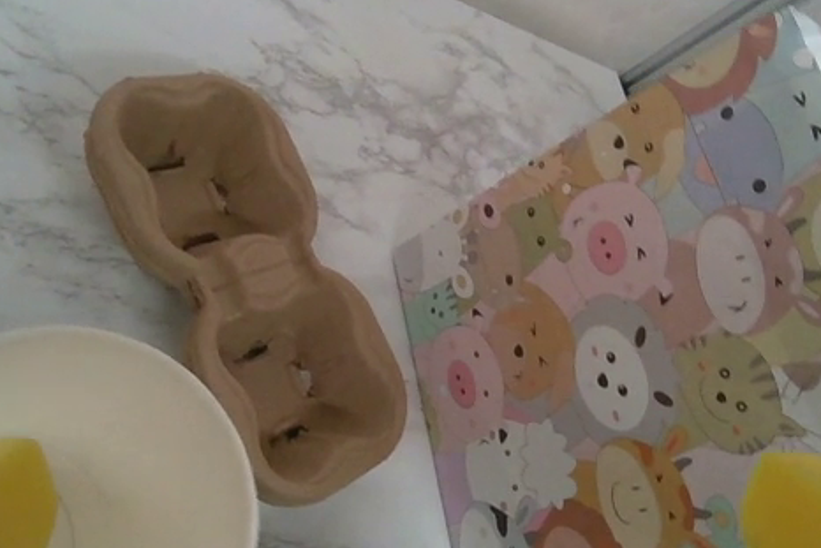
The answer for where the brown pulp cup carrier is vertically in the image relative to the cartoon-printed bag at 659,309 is up.
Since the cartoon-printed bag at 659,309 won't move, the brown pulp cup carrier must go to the right in the image to meet it.
